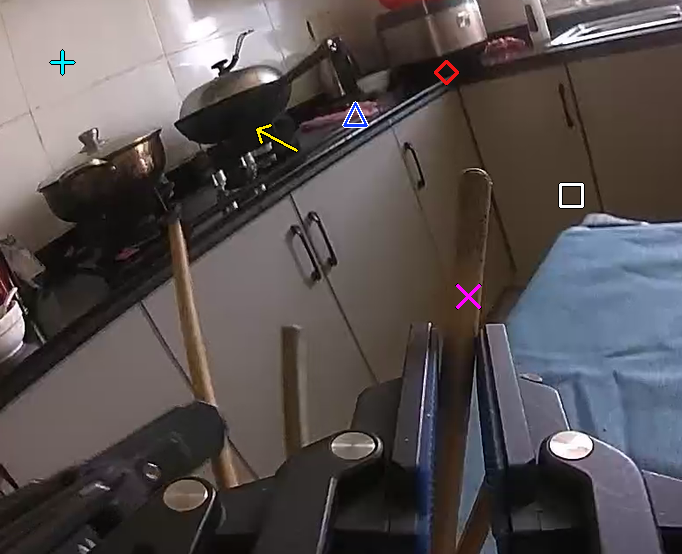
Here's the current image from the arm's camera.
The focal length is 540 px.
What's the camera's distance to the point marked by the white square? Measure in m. 1.49
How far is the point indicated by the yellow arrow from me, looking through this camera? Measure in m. 1.26
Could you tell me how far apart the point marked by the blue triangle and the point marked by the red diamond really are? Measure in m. 0.39
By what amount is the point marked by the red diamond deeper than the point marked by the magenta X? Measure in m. 1.41
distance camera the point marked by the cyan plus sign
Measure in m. 1.18
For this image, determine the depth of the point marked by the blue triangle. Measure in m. 1.35
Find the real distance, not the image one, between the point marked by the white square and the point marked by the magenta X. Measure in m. 1.54
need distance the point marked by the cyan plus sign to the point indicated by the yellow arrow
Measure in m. 0.56
